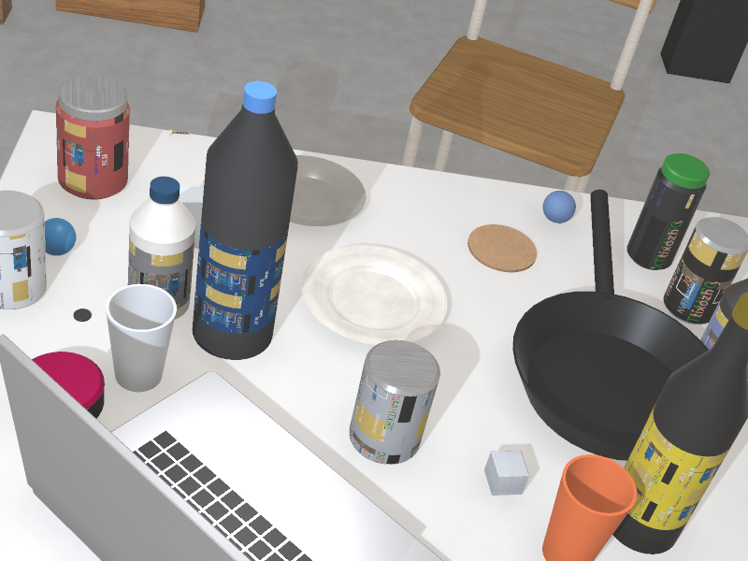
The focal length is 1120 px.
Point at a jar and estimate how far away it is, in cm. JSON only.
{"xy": [93, 136], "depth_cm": 129.2}
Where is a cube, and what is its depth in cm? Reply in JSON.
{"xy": [506, 472], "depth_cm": 110.3}
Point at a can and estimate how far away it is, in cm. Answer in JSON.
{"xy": [706, 269], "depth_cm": 131.3}
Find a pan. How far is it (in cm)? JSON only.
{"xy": [599, 356], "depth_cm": 129.3}
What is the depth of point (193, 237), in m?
1.177
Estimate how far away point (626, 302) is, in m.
1.316
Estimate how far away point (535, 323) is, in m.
1.279
